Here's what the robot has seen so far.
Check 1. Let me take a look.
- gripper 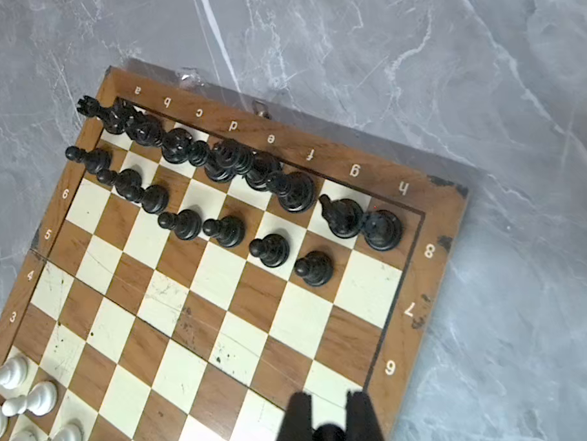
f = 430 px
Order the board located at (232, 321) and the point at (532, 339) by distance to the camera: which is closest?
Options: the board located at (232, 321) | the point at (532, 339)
the point at (532, 339)

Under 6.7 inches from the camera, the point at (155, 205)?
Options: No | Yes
No

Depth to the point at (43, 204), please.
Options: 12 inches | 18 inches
12 inches

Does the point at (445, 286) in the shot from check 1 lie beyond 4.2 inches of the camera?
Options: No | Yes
Yes

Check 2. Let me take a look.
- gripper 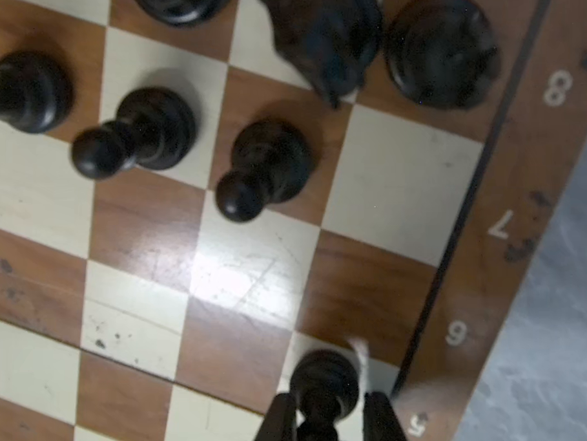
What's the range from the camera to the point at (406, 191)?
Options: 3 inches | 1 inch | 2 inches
3 inches

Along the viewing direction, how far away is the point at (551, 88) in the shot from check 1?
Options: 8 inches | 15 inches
8 inches

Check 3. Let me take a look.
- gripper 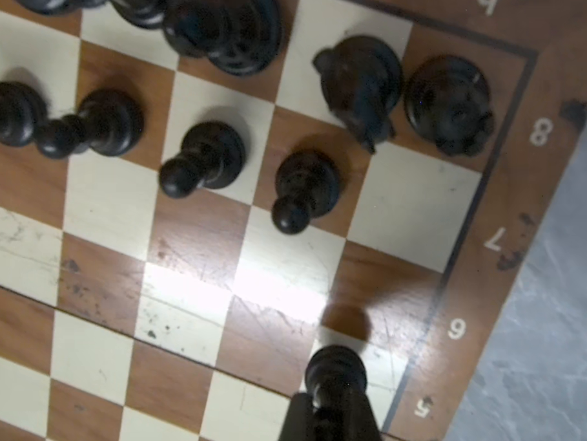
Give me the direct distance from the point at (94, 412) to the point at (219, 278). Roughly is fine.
3 inches

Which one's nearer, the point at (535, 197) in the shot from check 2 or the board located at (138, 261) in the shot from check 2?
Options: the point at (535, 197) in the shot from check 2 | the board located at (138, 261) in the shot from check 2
the point at (535, 197) in the shot from check 2

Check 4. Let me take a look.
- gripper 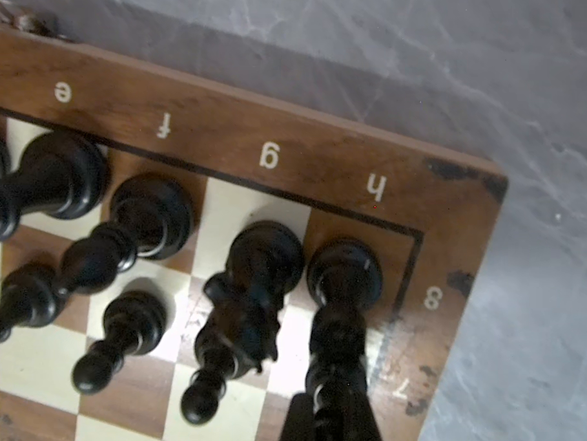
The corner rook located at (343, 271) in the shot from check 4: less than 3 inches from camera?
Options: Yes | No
No

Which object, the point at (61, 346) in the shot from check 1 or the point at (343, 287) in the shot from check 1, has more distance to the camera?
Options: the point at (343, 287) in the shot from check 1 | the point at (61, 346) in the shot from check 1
the point at (61, 346) in the shot from check 1

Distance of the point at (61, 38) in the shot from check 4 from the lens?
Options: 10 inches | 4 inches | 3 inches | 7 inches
4 inches

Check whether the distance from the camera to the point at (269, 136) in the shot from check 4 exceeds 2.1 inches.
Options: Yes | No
Yes

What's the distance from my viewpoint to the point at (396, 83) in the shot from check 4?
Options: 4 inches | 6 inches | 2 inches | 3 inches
4 inches

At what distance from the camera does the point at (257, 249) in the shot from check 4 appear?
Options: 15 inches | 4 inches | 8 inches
4 inches

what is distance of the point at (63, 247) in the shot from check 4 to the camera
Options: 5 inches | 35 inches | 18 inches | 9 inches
5 inches

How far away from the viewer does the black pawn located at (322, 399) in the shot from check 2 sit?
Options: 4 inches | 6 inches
4 inches

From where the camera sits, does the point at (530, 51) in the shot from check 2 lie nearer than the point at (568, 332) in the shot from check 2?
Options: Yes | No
Yes

